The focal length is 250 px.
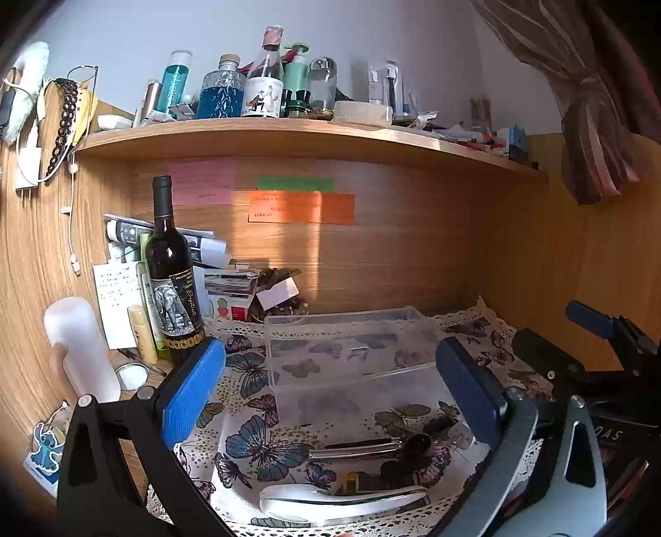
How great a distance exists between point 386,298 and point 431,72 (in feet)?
1.82

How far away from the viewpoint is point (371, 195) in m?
0.49

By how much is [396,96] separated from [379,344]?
469 mm

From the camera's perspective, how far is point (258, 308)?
43.8 centimetres

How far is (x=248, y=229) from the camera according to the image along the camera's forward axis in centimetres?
46.5

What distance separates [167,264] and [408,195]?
0.46m

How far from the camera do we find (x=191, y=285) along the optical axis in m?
0.31

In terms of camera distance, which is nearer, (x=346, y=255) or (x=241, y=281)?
(x=241, y=281)

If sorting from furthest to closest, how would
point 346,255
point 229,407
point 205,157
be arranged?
1. point 346,255
2. point 205,157
3. point 229,407

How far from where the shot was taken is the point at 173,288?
0.28 meters

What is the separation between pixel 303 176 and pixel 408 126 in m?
0.23

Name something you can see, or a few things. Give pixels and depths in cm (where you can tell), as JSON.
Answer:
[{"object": "white spoon", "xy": [339, 498]}, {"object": "clear plastic box", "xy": [351, 355]}, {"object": "cluttered shelf", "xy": [288, 138], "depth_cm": 27.6}, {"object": "white bottle", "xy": [81, 351]}, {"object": "dark wine bottle", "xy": [171, 281], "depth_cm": 28.0}, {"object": "butterfly-print cloth", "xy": [256, 396], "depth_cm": 29.1}]

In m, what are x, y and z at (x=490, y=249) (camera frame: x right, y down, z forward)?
(0.359, -0.040, 0.489)

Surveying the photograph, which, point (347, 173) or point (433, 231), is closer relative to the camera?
point (347, 173)

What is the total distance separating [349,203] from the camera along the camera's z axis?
485mm

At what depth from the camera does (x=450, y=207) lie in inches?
20.58

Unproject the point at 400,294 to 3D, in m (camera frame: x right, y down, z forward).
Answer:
(0.159, 0.063, 0.565)

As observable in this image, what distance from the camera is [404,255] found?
539mm
